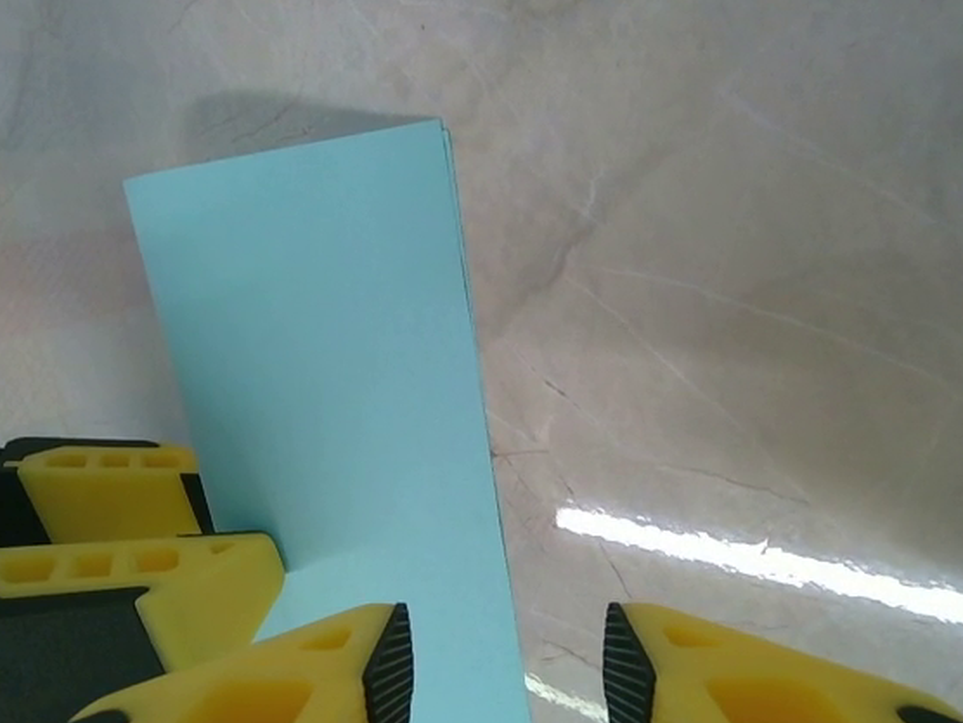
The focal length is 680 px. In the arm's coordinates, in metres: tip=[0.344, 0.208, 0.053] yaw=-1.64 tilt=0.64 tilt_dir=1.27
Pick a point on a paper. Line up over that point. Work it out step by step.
Paper: pixel (305, 266)
Spot straight below the gripper: (640, 511)
Offset right in the picture: about -0.081 m
Offset up in the picture: about 0.039 m
Picture right, in the arm's axes = (cos(yaw), sin(yaw)) = (cos(-1.64), sin(-1.64)) = (-0.069, -0.998)
Picture up, in the arm's axes = (-sin(yaw), cos(yaw)) = (0.998, -0.069)
Move = offset right * picture right + offset up * picture up = -0.081 * (-0.069, -0.998) + 0.039 * (0.998, -0.069) = (0.045, 0.078) m
Target = tip + move = (0.344, 0.208) + (0.045, 0.078) = (0.389, 0.286) m
Distance to move = sqrt(0.045^2 + 0.078^2) = 0.090 m
Lined up already (within 0.02 m)? 0.090 >= 0.02, so no
